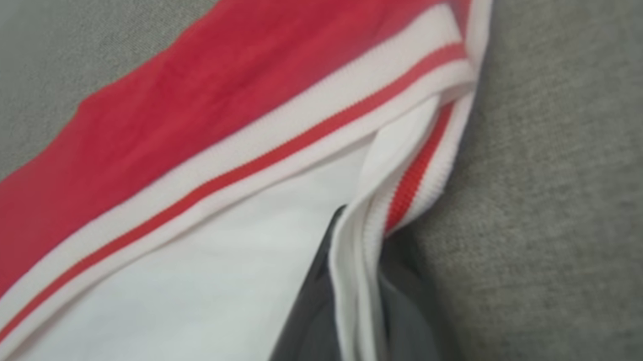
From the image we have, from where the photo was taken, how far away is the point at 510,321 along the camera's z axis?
6.5 centimetres

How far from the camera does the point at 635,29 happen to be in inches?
2.51

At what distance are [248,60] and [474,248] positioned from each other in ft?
0.252

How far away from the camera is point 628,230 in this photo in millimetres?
58

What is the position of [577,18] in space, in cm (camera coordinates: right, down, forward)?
(4.6, -2.9, 7.0)

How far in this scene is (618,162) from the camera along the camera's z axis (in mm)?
60

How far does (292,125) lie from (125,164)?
0.192 ft

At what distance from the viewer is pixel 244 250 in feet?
0.339

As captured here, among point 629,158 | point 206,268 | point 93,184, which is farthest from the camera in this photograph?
point 93,184

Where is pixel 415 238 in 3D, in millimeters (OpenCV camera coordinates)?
(18, 11, 80)

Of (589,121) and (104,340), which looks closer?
(589,121)

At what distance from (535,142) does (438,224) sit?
0.023 meters

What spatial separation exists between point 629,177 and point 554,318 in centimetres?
2.5

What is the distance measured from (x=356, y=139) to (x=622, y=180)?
0.050 metres

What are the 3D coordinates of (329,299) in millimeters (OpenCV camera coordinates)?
(1, 20, 72)

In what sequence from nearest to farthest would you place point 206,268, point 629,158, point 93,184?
point 629,158, point 206,268, point 93,184

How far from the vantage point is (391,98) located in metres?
0.086

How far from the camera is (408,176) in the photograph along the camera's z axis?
79 millimetres

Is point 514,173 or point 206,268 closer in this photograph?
point 514,173

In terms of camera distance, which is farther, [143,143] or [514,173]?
[143,143]

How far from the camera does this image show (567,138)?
0.066m

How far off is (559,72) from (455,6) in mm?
26

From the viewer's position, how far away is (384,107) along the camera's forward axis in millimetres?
87
